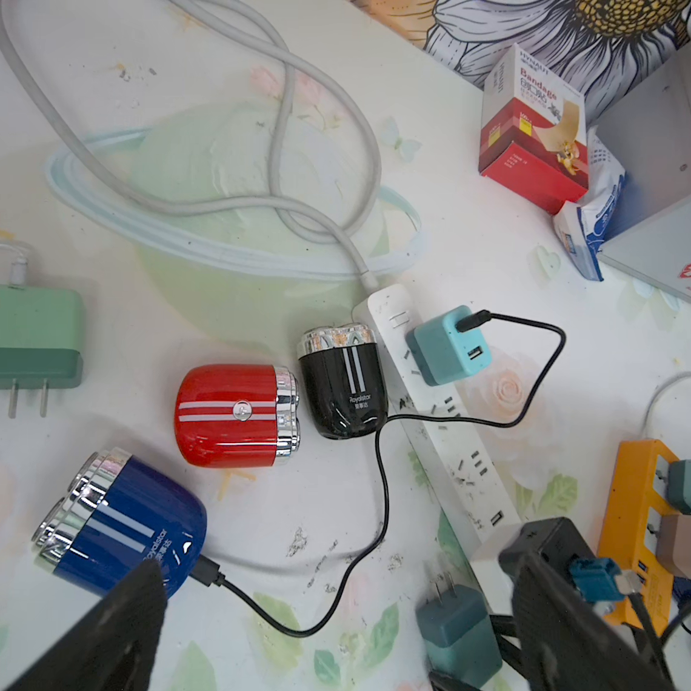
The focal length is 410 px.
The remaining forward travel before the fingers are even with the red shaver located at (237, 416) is one hundred twenty-six millimetres.
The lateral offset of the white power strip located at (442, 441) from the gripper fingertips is sixty-nine millimetres right.
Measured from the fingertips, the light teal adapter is one hundred eighty-two millimetres away.
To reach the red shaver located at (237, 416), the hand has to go left.
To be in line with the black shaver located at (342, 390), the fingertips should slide one millimetre left.
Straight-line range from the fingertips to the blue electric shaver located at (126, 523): one hundred forty-three millimetres.
